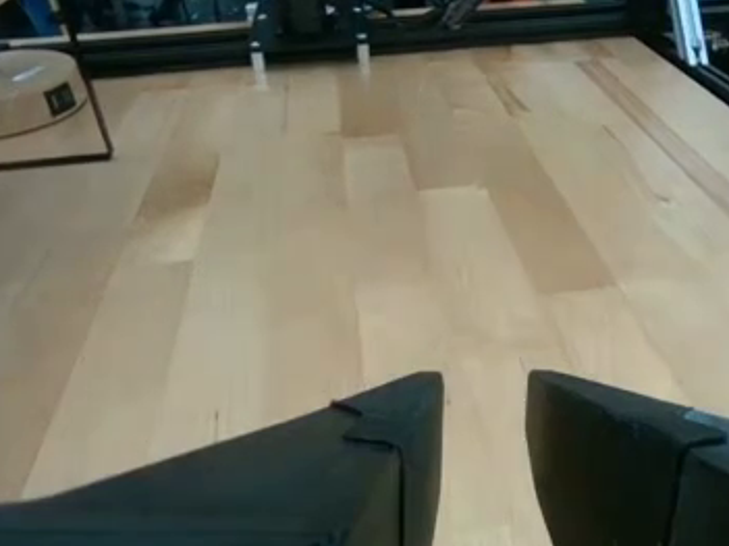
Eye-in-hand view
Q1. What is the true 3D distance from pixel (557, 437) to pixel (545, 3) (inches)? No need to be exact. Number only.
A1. 32

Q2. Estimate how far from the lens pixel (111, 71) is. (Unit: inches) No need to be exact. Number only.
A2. 30

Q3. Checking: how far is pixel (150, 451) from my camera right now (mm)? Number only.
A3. 303

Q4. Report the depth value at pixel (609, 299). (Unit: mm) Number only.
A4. 367

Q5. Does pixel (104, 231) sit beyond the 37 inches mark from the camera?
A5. nope

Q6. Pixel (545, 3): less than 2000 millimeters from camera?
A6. yep

